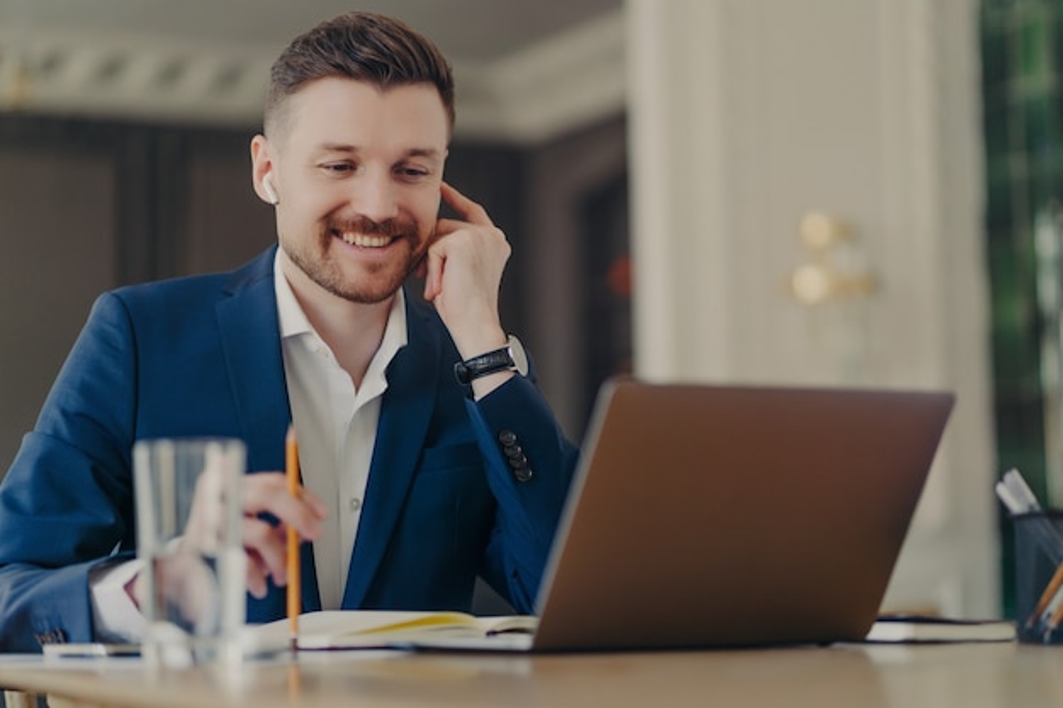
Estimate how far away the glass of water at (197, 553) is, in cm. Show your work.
Opposite edges: (190, 439), (190, 664)
Actual size ≈ 13.3 cm
Apparent size = 664 − 439 = 225 px
Focal length ≈ 2470 px
Depth = focal length × actual size / apparent size = 2470 × 13.3 / 225 = 146.0 cm
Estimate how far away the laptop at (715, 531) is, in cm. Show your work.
Opposite edges: (533, 646), (951, 396)
Actual size ≈ 31.7 cm
Apparent size = √((951 − 533)² + (646 − 396)²) = 487 px
Depth = focal length × actual size / apparent size = 2470 × 31.7 / 487 = 160.8 cm
